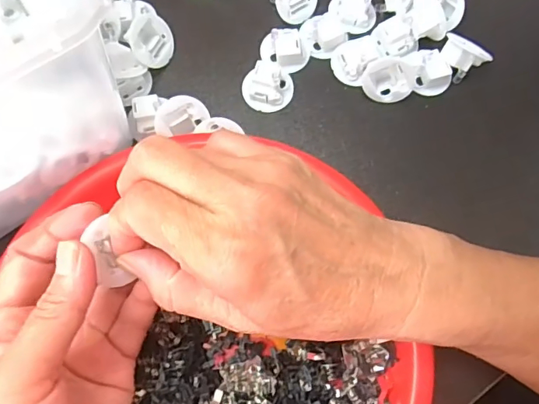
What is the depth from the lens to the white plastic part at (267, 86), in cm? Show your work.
Edge pixels: (267, 60), (267, 113)
True span across the line of sight ≈ 3.4 cm
Span in the image = 113 - 60 = 53 px
Focal length ≈ 470 px
Depth = focal length · true span / span in the image = 470 · 3.4 / 53 = 30.2 cm
